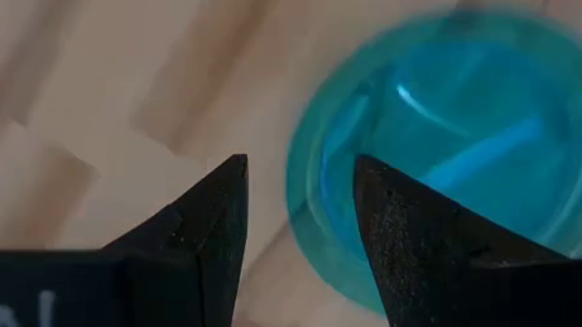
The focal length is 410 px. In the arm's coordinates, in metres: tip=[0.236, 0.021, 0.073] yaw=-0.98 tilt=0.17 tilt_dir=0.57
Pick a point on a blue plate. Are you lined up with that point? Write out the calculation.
Blue plate: pixel (463, 153)
Spot straight below the gripper: (291, 112)
Error right in the picture ≈ 0.084 m
Error up in the picture ≈ -0.020 m
Picture right, in the arm's axes = (cos(yaw), sin(yaw)) = (cos(-0.98), sin(-0.98)) = (0.557, -0.830)
Picture up, in the arm's axes = (-sin(yaw), cos(yaw)) = (0.830, 0.557)
Move = error right · picture right + error up · picture up = 0.084 · (0.557, -0.830) + (-0.020) · (0.830, 0.557) = (0.030, -0.081) m
Goal = tip + move = (0.236, 0.021) + (0.030, -0.081) = (0.266, -0.060) m
Length of the move = √(0.030² + (-0.081)²) = 0.086 m
Lined up (within 0.02 m)? 0.086 ≥ 0.02, so no
